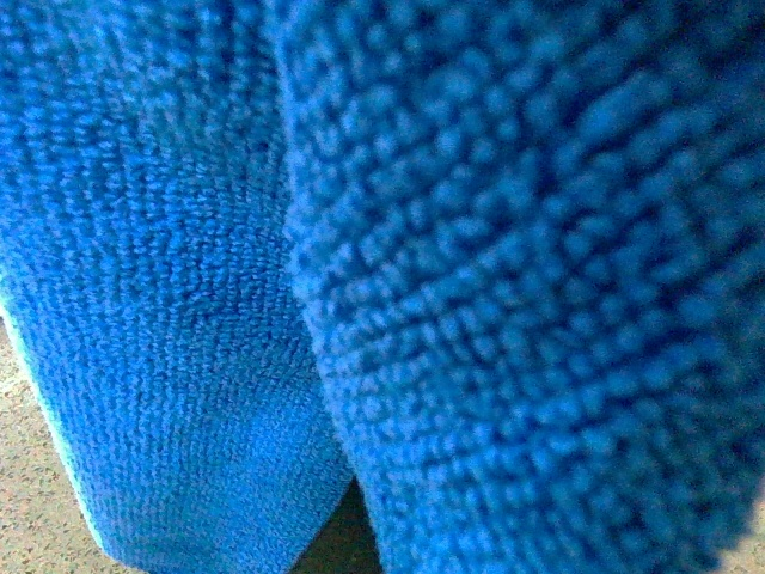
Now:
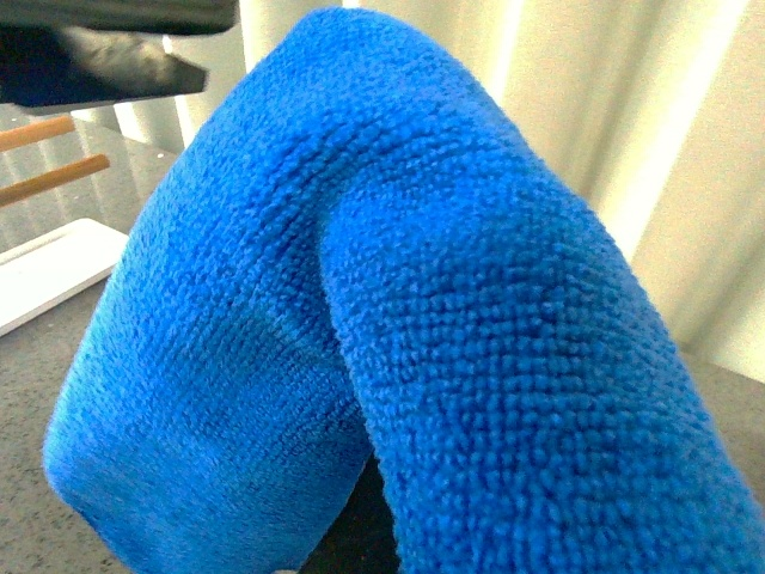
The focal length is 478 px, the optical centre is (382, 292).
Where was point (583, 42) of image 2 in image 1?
out of view
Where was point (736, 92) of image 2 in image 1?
out of view
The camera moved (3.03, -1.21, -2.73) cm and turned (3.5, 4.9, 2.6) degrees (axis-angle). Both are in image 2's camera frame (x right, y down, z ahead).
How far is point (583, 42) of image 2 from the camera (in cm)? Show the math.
Same point in image 1: out of view, so can't triangulate
Estimated depth ≈ 41.1 cm
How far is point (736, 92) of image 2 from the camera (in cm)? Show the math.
Same point in image 1: out of view, so can't triangulate
Estimated depth ≈ 35.2 cm
